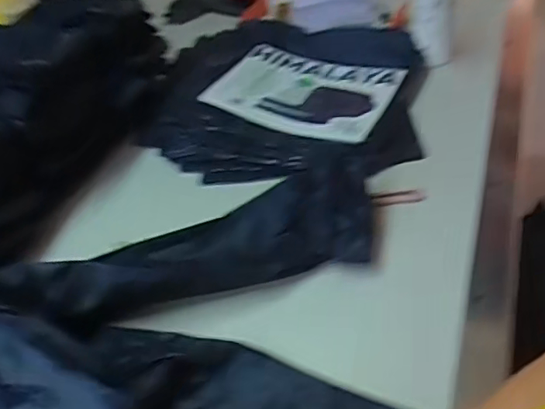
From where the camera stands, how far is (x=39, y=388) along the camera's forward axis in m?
0.540

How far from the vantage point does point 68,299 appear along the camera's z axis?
64.7 cm

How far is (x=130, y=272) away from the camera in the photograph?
0.653 metres

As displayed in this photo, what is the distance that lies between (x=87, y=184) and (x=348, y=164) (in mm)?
406

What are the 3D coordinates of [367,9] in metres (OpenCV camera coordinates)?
(0.206, -0.424, 1.258)

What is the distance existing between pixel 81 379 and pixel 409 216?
1.573 feet

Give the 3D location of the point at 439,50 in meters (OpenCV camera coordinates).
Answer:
(0.317, -0.294, 1.100)

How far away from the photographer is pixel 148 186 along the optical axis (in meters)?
0.922

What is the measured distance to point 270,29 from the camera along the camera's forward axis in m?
1.179

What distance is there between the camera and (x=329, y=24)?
1207 millimetres

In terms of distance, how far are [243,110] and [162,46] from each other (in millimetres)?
224

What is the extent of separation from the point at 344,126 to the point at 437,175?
161mm

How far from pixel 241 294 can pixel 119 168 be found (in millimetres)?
341

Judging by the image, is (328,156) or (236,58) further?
(236,58)

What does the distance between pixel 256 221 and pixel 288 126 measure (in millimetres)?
257

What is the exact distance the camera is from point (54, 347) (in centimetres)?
58.5

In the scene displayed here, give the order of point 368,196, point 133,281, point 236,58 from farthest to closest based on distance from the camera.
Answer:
point 236,58 → point 368,196 → point 133,281

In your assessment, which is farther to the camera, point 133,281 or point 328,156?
point 328,156

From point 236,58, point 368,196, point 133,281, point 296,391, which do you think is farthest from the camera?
point 236,58

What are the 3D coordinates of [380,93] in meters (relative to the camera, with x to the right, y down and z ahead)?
(0.183, -0.188, 0.981)

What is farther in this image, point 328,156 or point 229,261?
point 328,156

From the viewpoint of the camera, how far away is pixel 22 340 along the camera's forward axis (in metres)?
0.561

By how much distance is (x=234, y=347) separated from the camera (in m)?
0.613
